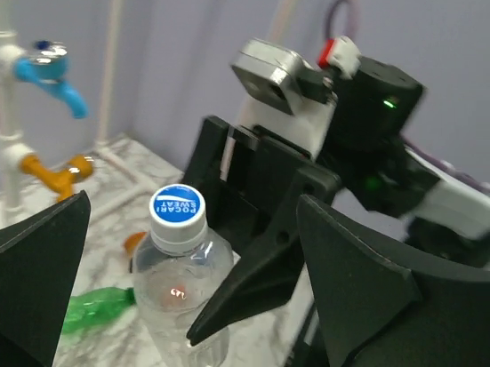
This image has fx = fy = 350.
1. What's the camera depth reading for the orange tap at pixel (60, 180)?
roughly 0.484 metres
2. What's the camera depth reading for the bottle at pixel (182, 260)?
roughly 0.194 metres
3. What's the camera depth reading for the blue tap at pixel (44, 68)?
roughly 0.354 metres
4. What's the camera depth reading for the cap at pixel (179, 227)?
roughly 0.170 metres
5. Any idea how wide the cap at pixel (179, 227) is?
roughly 0.027 metres
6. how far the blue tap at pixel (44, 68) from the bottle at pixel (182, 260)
roughly 0.267 metres
